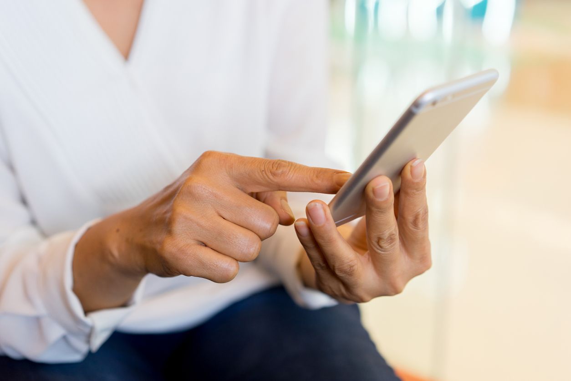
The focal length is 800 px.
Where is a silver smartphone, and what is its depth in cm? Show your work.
Location: (412, 139)
Endpoints: (331, 214), (493, 69)
Apparent size = √((493 - 331)² + (214 - 69)²) = 217 px
Real size ≈ 13.5 cm
Depth = focal length × real size / apparent size = 800 × 13.5 / 217 = 49.8 cm
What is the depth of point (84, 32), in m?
0.667
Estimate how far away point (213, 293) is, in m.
0.724
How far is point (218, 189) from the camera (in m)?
0.523
